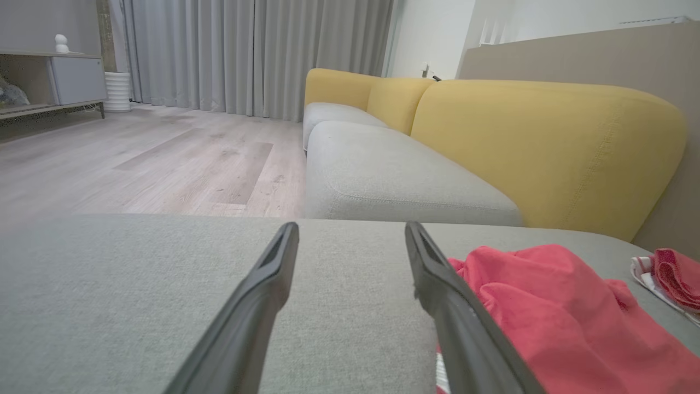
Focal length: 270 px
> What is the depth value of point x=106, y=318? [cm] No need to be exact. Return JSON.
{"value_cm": 20}
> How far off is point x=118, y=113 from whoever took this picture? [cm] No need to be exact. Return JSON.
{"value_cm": 247}
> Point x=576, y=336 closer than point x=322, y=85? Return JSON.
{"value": true}
